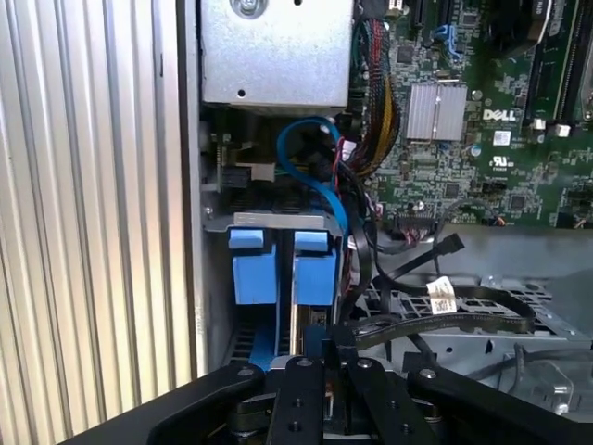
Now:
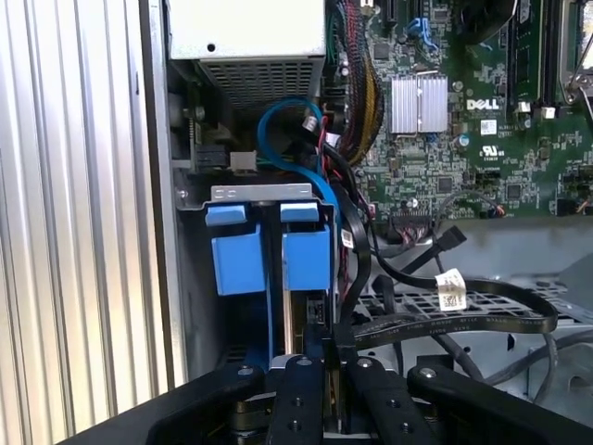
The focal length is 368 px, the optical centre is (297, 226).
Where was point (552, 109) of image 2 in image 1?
[567, 128]
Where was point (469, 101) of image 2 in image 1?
[486, 111]
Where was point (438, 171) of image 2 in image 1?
[447, 177]
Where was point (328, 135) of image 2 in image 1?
[344, 145]
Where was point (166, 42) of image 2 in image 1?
[200, 84]
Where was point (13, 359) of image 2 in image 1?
[47, 314]
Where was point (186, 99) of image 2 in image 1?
[214, 124]
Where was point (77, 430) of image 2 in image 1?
[102, 377]
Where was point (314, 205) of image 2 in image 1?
[324, 234]
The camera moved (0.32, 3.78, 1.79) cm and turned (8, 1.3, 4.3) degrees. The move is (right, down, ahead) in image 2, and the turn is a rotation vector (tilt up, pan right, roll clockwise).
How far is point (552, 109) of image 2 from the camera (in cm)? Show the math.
Match in image 1: (567, 128)
Lens distortion: small
With the camera's turn undone = (567, 128) rotated by (-8, -1.3, -4.3) degrees = (541, 164)
Disparity in y = 164 - 109 = 55 px
Pixels from centre = 164 - 226 = -62 px
Depth = (focal length · move down - pixels from centre · move ahead) / disparity = (368 · 3.78 - (-62) · 1.79) / 55 = (1391.04 - (-110.98)) / 55 = 1502.02 / 55 = 27.3 cm
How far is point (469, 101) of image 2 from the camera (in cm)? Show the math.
Match in image 1: (486, 111)
Lens distortion: small
With the camera's turn undone = (486, 111) rotated by (-8, -1.3, -4.3) degrees = (462, 154)
Disparity in y = 154 - 101 = 53 px
Pixels from centre = 154 - 226 = -72 px
Depth = (focal length · move down - pixels from centre · move ahead) / disparity = (368 · 3.78 - (-72) · 1.79) / 53 = (1391.04 - (-128.88)) / 53 = 1519.92 / 53 = 28.7 cm
